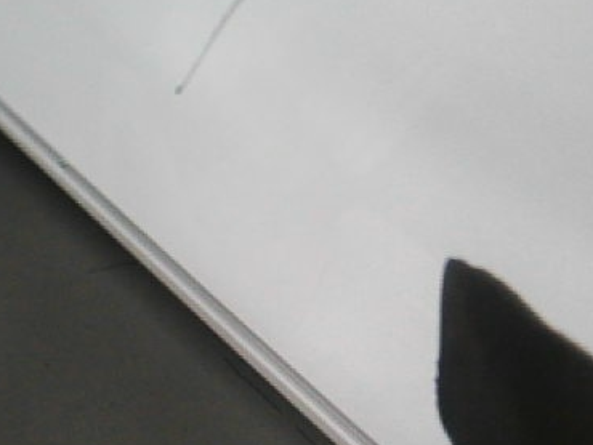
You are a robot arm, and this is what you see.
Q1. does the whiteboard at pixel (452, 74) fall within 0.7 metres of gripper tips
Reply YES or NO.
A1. YES.

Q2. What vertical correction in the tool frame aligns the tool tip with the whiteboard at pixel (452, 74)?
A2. Down 0.025 metres.

